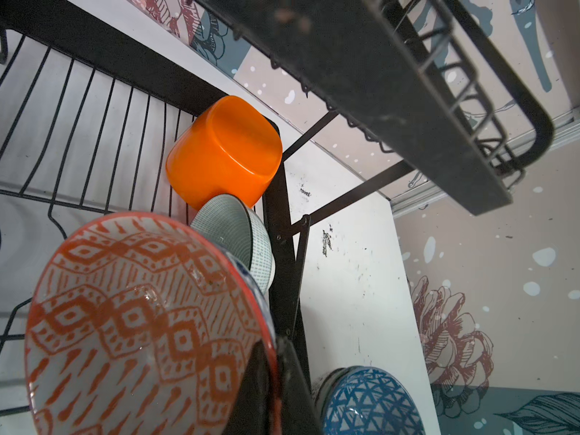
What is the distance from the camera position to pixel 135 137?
255 millimetres

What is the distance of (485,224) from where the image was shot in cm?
59.0

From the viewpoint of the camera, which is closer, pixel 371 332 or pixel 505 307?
pixel 371 332

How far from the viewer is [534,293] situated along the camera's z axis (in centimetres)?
49.3

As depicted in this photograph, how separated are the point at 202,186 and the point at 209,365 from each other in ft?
0.51

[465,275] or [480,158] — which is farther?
[465,275]

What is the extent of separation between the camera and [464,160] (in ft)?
0.30

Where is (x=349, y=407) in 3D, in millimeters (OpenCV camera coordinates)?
(61, 186, 264)

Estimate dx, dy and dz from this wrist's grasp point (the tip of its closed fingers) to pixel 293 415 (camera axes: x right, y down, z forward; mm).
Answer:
(9, -3, -33)

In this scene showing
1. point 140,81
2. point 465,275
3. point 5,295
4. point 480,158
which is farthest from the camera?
point 465,275

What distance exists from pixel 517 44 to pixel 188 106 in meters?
0.54

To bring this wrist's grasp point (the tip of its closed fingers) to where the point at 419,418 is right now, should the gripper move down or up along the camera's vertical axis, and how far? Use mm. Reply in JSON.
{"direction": "down", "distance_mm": 137}

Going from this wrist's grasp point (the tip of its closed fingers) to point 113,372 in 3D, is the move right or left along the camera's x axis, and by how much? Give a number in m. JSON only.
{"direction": "left", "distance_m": 0.085}

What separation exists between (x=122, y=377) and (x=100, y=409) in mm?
14

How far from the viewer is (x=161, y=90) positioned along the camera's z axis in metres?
0.27

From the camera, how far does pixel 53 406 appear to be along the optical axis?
0.10m

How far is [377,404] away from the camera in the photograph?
0.891 feet

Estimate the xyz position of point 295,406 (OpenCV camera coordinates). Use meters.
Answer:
(0.001, 0.046, 0.065)

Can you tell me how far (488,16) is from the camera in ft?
1.32

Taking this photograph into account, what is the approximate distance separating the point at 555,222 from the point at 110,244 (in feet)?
2.32

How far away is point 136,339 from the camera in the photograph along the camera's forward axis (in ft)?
0.43

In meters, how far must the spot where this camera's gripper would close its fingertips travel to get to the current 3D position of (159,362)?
0.08

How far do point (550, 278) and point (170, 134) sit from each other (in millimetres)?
678

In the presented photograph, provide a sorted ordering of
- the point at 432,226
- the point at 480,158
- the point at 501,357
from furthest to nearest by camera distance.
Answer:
the point at 432,226 → the point at 501,357 → the point at 480,158

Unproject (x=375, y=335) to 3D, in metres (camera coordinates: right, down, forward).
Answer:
(0.145, 0.192, 0.439)

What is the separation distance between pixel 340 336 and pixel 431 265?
0.40 meters

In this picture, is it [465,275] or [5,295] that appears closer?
[5,295]
